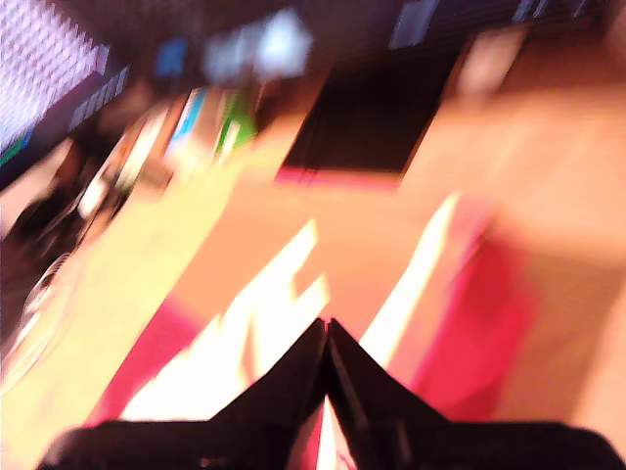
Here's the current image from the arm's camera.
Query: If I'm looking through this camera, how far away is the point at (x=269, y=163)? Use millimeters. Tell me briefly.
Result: Roughly 589 millimeters.
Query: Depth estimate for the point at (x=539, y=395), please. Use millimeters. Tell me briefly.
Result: 260 millimeters or so.
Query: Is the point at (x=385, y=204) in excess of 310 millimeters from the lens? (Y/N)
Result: Y.
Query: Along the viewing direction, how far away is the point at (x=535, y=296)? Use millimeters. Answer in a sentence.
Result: I'd say 293 millimeters.
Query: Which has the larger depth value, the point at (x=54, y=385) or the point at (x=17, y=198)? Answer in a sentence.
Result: The point at (x=17, y=198) is deeper.
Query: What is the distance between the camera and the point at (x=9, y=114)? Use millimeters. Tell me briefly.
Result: 712 millimeters or so.
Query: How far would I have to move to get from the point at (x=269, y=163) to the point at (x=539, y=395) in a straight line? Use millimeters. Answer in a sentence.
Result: The distance is about 426 millimeters.
